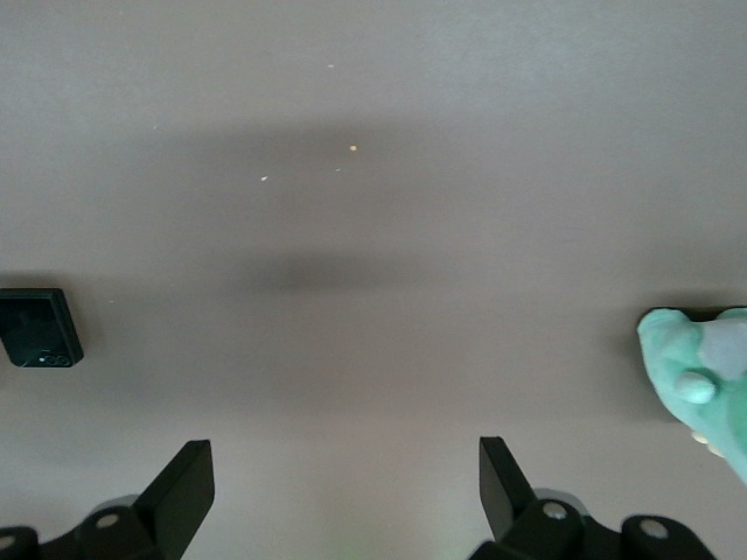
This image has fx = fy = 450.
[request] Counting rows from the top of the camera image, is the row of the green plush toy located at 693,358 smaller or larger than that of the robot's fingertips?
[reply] Smaller
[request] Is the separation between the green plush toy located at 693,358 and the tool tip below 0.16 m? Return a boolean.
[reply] False
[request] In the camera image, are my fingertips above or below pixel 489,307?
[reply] Below
